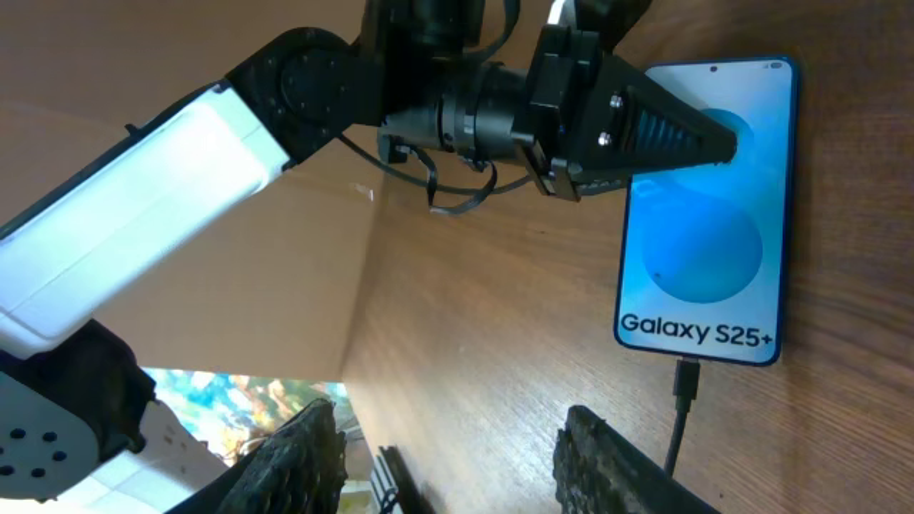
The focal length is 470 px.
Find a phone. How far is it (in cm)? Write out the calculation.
Location: (700, 299)
Opposite edges: (696, 356), (718, 61)
Size in pixels = sqrt((718 - 696)^2 + (356 - 61)^2) = 296 px
Real size ≈ 16.6 cm
Distance = focal length * real size / size in pixels = 470 * 16.6 / 296 = 26.4 cm
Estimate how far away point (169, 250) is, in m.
0.248
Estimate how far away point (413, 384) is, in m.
0.609
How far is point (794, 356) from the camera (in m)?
0.218
